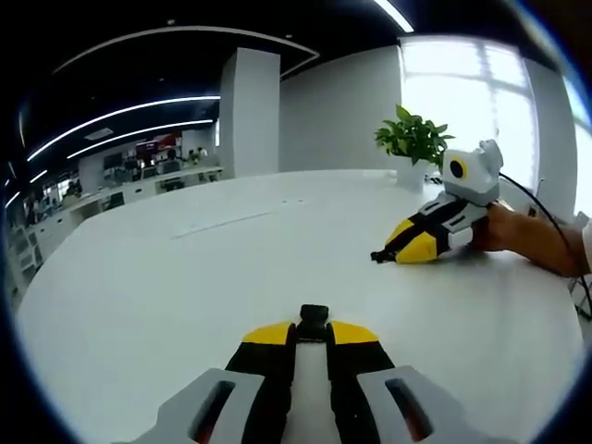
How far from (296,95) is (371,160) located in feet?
6.621

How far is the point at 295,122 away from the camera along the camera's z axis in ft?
10.573

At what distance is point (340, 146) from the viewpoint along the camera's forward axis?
8.764 ft

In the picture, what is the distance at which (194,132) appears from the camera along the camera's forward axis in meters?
4.145

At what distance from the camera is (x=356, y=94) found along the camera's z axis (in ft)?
7.202

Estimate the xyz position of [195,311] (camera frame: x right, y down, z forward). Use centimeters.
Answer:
(-8.3, 6.1, 12.5)

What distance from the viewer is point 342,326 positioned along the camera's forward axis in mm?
93

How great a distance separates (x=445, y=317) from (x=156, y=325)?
0.716 ft

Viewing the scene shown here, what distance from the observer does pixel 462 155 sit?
15.9 centimetres

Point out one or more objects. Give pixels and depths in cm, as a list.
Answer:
- white table [185, 277]: 16.2 cm
- buckle [313, 316]: 11.6 cm
- potted green plant [413, 135]: 64.5 cm

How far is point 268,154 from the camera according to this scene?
8.393ft

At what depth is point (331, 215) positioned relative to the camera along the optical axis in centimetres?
33.5

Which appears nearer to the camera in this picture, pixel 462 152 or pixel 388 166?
pixel 462 152

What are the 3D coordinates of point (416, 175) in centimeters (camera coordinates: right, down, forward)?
(47.4, -23.5, 70.3)

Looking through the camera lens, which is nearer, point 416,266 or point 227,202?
point 416,266

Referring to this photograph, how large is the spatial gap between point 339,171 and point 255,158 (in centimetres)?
175.8

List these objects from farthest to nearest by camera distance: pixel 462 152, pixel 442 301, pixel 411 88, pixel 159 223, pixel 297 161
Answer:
pixel 297 161 → pixel 411 88 → pixel 159 223 → pixel 462 152 → pixel 442 301

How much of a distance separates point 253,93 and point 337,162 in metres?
1.597
